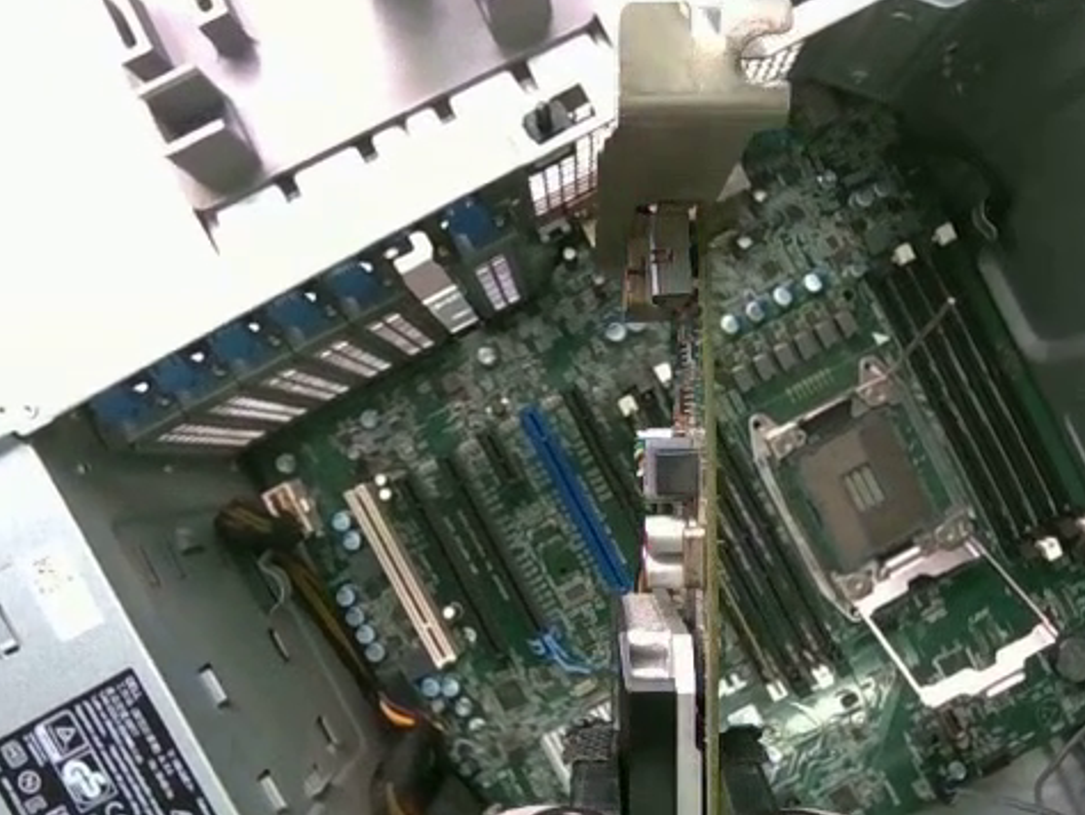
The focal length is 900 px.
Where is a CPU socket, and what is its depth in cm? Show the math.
Location: (877, 523)
Edge pixels: (814, 410), (986, 692)
Apparent size = sqrt((986 - 814)^2 + (692 - 410)^2) = 330 px
Real size ≈ 13.7 cm
Depth = focal length * real size / apparent size = 900 * 13.7 / 330 = 37.4 cm
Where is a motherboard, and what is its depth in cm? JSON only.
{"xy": [919, 637], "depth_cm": 40.6}
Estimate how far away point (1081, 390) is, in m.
0.38
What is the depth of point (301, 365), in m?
0.31
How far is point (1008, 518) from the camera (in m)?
0.40
